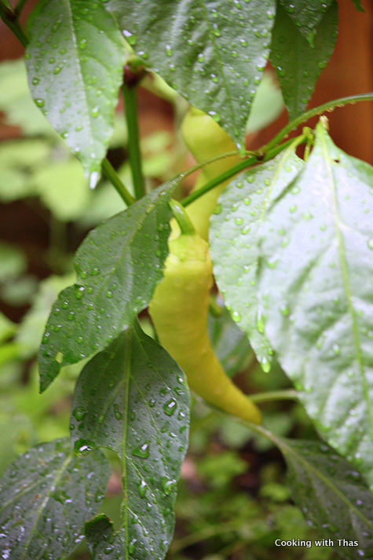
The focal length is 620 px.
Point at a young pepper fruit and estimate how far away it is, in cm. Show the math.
Position in the image: (191, 320)
Opposite edges: (171, 201), (220, 408)
Size in the image = sqrt((220 - 171)**2 + (408 - 201)**2) = 213 px
Physical size ~ 10.5 cm
Depth = focal length * physical size / size in the image = 620 * 10.5 / 213 = 30.6 cm
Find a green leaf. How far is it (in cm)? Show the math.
Position in the image: (244, 239)
Opposite edges: (257, 166), (261, 364)
Size in the image = sqrt((261 - 257)**2 + (364 - 166)**2) = 198 px
Physical size ~ 8.2 cm
Depth = focal length * physical size / size in the image = 620 * 8.2 / 198 = 25.7 cm
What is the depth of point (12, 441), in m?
0.456
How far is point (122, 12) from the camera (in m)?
0.240
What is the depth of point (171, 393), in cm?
27.1
